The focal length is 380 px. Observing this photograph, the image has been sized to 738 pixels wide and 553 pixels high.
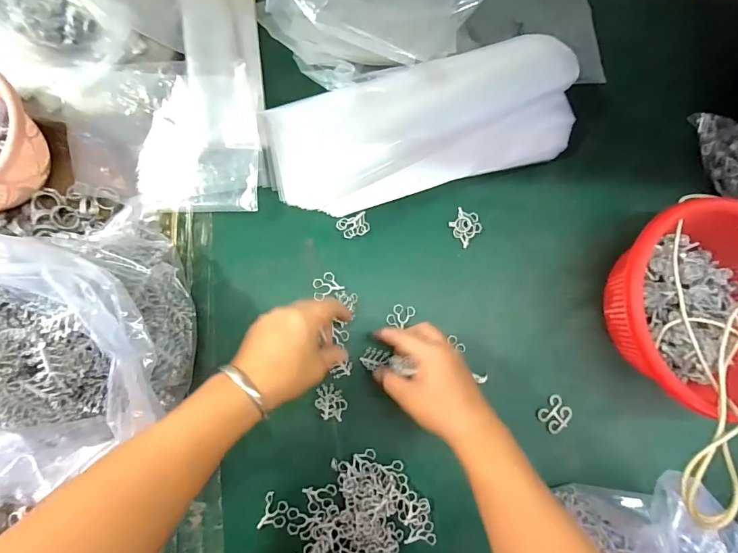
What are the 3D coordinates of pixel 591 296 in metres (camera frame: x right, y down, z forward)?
(0.268, 0.025, 0.464)

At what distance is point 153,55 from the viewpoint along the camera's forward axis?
0.419 m

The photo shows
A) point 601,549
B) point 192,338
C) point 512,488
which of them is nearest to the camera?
point 512,488

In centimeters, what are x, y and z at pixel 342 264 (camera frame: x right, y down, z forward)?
(-3.1, -1.3, 43.0)

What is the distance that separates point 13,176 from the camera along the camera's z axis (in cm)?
35.6

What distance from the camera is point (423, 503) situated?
1.310 feet

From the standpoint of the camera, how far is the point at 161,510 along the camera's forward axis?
24.5 centimetres

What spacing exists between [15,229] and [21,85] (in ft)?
0.488

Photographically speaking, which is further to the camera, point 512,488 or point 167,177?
point 167,177

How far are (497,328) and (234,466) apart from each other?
32.5cm

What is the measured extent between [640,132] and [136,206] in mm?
622

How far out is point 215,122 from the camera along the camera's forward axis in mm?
417

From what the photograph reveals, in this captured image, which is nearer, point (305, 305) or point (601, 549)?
point (305, 305)

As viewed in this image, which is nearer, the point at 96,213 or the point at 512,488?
the point at 512,488

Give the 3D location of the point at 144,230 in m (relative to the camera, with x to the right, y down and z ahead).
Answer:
(-0.237, -0.048, 0.393)

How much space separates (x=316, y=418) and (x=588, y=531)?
318mm

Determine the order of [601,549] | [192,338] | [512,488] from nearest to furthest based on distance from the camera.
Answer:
[512,488] < [192,338] < [601,549]

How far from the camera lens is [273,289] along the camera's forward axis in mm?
419

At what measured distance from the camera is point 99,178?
16.36 inches

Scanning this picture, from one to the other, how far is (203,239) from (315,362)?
0.202 m

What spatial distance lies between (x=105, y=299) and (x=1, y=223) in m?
0.238

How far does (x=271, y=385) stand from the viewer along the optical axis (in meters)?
0.296

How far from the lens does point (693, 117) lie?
21.09 inches
